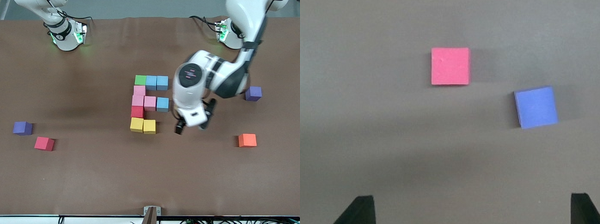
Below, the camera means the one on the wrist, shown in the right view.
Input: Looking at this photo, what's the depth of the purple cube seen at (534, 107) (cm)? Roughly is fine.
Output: Approximately 54cm
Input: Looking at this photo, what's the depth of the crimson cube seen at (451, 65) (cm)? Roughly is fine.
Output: Approximately 53cm
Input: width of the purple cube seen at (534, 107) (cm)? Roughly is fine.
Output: Approximately 6cm
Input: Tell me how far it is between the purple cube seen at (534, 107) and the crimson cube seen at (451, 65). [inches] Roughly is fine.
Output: Approximately 6in
